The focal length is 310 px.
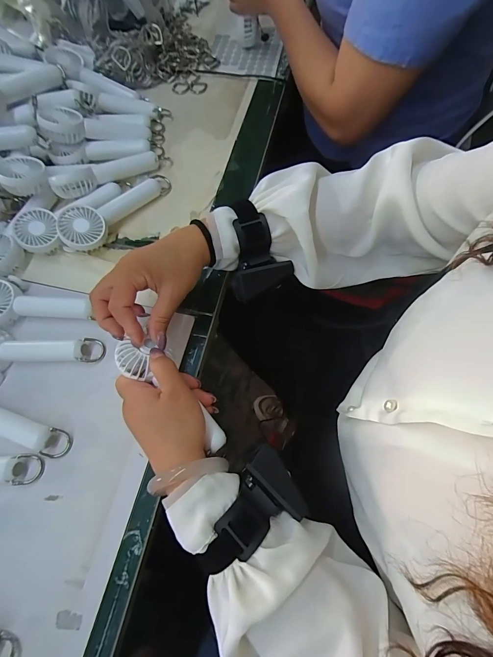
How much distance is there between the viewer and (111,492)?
12.36 inches

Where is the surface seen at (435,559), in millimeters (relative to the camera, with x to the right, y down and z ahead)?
(103, 126, 167)

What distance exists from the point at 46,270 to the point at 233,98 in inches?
16.29

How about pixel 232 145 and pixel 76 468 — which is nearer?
pixel 76 468

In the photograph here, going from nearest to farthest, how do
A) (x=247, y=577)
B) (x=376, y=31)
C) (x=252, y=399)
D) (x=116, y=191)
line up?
(x=247, y=577) → (x=376, y=31) → (x=116, y=191) → (x=252, y=399)

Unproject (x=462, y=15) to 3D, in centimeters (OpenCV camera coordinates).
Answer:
(22.1, -32.1, 31.4)

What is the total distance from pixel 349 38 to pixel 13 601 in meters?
0.691

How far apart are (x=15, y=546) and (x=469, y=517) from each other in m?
0.388

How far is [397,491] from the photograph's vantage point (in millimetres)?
203

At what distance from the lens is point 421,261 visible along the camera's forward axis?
343mm

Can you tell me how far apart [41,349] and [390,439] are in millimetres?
371

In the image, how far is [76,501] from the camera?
311 millimetres

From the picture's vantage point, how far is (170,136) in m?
0.490

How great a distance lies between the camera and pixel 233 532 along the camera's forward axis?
236 millimetres

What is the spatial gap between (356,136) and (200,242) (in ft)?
1.088

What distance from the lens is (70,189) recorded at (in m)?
0.413

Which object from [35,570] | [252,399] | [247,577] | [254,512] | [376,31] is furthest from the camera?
[252,399]

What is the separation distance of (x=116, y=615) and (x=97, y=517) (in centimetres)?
8.3

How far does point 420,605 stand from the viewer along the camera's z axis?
0.523ft

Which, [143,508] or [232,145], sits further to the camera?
[232,145]

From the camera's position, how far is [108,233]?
42.5 centimetres

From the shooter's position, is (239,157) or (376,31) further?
(239,157)

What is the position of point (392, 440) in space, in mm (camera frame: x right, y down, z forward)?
(105, 81, 221)
